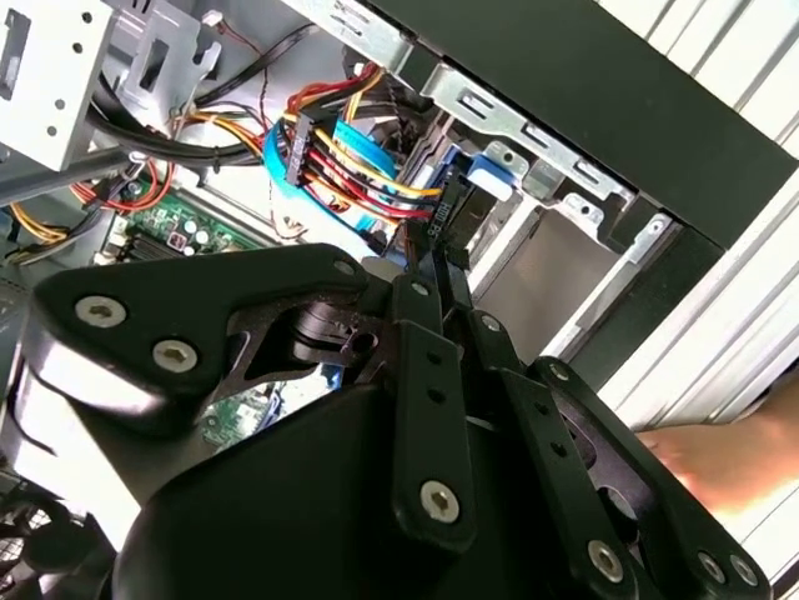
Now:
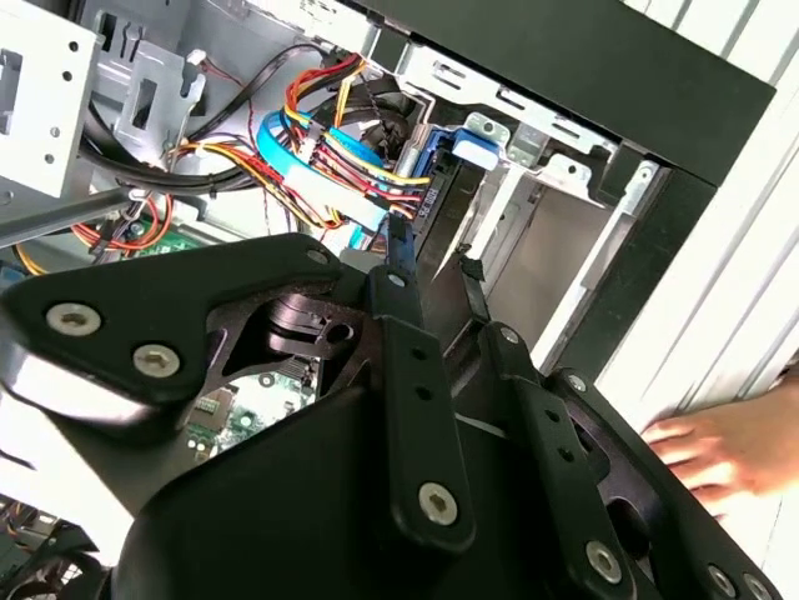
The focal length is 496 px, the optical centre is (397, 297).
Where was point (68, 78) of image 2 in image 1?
[78, 50]
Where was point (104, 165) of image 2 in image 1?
[107, 131]
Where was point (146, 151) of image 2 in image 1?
[151, 115]
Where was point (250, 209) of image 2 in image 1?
[252, 185]
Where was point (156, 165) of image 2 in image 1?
[160, 130]
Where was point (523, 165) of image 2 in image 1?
[537, 198]
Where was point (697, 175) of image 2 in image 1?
[706, 236]
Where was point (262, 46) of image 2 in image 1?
[285, 14]
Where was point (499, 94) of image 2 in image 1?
[525, 129]
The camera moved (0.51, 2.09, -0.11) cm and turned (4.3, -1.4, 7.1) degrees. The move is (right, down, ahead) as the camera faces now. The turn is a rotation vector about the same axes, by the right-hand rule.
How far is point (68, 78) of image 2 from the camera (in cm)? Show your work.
Match in image 1: (78, 50)
Lens distortion: small
Without the rotation = (78, 50) rotated by (-4.3, 1.4, -7.1) degrees = (80, 136)
Disparity in y = 136 − 78 = 58 px
Pixels from centre = 136 − 297 = -161 px
Depth = (focal length × move down − pixels from centre × move ahead) / disparity = (496 × 2.09 − (-161) × (-0.11)) / 58 = (1036.64 − 17.71) / 58 = 1018.93 / 58 = 17.6 cm
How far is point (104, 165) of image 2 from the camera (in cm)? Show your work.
Match in image 1: (107, 131)
Lens distortion: small
Without the rotation = (107, 131) rotated by (-4.3, 1.4, -7.1) degrees = (113, 208)
Disparity in y = 208 − 165 = 43 px
Pixels from centre = 208 − 297 = -89 px
Depth = (focal length × move down − pixels from centre × move ahead) / disparity = (496 × 2.09 − (-89) × (-0.11)) / 43 = (1036.64 − 9.79) / 43 = 1026.85 / 43 = 23.9 cm
